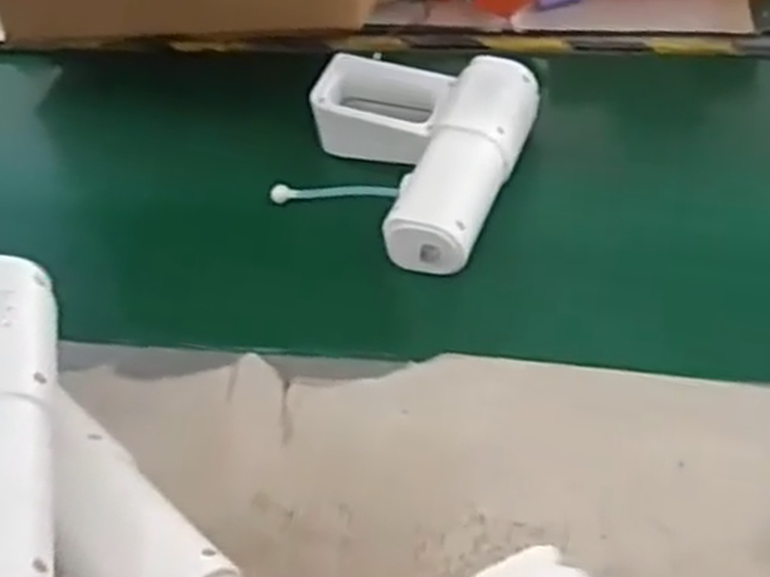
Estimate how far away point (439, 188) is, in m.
0.756
